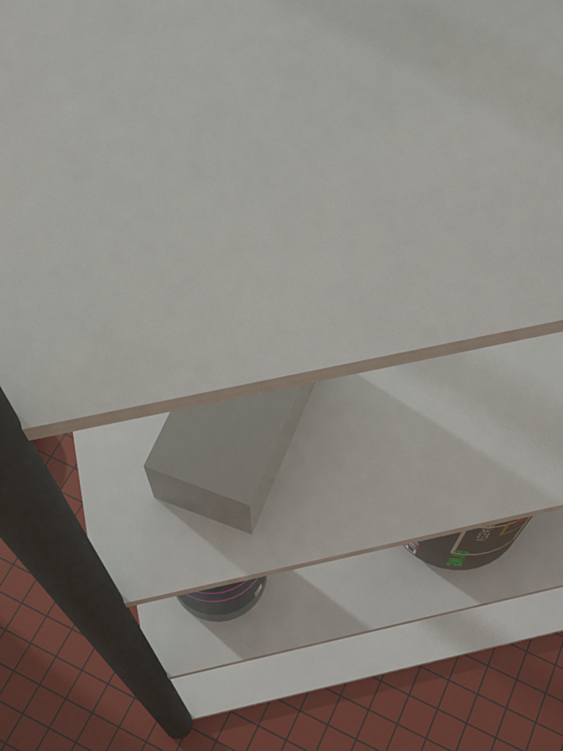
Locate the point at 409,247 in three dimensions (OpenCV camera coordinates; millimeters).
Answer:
(30, -30, 220)

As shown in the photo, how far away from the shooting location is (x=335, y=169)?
231 millimetres

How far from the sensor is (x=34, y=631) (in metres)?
0.627

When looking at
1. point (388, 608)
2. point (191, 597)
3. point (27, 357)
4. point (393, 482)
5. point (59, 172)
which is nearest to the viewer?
point (27, 357)

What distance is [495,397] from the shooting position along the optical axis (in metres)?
0.369

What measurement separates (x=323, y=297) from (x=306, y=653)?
0.449 meters

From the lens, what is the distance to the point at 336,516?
1.135ft

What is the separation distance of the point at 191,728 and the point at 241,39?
471 mm

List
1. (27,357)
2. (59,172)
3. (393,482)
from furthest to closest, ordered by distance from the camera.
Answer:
1. (393,482)
2. (59,172)
3. (27,357)

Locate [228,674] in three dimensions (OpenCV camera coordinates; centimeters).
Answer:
(-3.4, 19.4, 60.9)

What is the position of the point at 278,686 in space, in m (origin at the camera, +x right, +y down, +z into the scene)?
(-0.002, 0.200, 0.606)

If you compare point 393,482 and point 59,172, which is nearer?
point 59,172

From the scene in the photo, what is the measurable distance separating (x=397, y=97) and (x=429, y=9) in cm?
3.4

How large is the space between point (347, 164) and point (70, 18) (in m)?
0.089

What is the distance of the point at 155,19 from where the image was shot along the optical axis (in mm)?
254

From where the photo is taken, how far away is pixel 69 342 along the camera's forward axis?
20.8 centimetres

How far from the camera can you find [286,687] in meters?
0.606

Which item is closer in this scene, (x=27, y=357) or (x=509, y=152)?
(x=27, y=357)

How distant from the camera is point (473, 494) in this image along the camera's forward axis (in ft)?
1.149

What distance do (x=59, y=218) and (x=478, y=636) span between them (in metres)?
0.485

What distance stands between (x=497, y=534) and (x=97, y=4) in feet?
0.955

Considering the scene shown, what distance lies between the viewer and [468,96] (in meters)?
0.242
